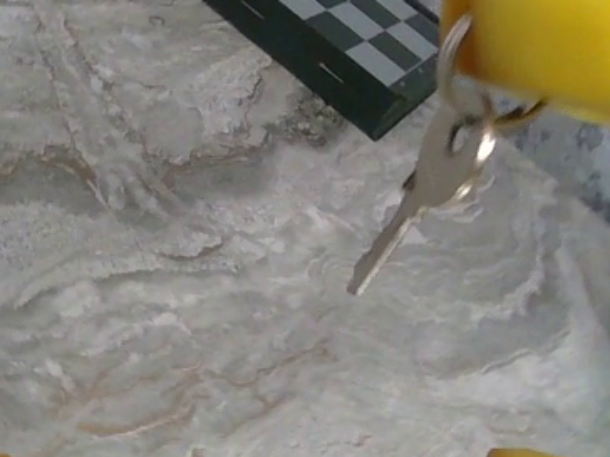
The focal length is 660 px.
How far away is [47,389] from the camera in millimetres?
255

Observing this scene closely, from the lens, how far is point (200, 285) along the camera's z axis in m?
0.330

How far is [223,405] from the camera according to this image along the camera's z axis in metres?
0.291

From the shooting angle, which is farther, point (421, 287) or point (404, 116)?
point (404, 116)

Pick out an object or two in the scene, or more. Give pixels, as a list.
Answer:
- key (424,198)

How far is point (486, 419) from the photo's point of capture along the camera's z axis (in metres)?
0.369

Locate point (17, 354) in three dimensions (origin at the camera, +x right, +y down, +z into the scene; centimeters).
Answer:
(-11.8, 5.1, 25.8)

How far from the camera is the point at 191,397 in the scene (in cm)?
28.5

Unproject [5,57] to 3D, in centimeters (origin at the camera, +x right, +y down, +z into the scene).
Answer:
(-17.5, -10.0, 37.0)

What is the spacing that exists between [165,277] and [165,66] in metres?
0.181

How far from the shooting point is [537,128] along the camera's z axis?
0.685 metres

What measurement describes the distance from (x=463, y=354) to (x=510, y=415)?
0.042m

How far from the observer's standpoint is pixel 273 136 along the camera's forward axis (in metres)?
0.447

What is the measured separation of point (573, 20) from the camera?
0.066m

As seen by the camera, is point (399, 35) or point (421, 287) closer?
point (421, 287)

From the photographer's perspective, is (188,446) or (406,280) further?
(406,280)

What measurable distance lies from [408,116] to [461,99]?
1.620 ft
